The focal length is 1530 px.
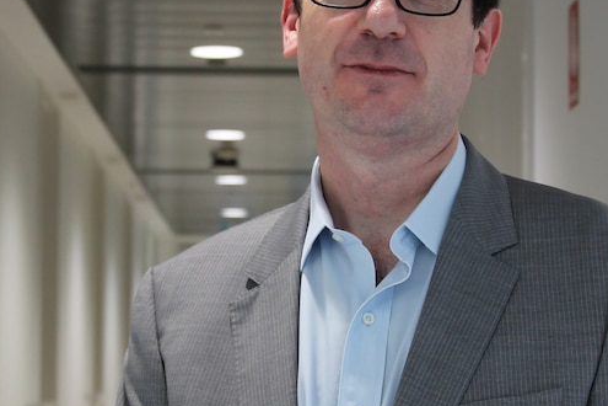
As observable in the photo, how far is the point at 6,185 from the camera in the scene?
854 cm

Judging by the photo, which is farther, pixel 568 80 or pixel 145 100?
pixel 145 100

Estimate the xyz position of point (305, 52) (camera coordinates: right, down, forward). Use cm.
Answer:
(0, -17, 177)

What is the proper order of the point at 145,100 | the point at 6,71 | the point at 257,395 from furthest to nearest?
1. the point at 145,100
2. the point at 6,71
3. the point at 257,395

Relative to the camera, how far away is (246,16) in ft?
26.2

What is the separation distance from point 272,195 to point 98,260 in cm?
432

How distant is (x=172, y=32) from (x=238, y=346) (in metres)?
6.78

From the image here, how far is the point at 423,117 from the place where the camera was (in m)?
1.70

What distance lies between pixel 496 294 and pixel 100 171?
12.2 meters

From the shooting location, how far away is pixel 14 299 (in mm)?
8693

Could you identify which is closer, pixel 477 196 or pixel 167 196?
pixel 477 196

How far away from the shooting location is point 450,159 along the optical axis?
179 cm

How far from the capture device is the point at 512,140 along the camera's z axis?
6064 mm

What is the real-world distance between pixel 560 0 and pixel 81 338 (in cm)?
817

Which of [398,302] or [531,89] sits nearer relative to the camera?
[398,302]

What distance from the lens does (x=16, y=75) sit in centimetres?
887

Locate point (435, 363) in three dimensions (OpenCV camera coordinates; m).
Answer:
(0.14, 0.17, 1.65)

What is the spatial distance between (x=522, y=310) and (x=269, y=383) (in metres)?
0.30

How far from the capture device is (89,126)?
11893 millimetres

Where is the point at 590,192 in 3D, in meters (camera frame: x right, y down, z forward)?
(0.81, -0.03, 4.33)

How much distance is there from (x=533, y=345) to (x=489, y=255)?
0.12 metres

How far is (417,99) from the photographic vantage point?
1.69 meters

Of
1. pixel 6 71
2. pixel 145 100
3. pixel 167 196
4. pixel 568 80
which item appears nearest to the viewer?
pixel 568 80
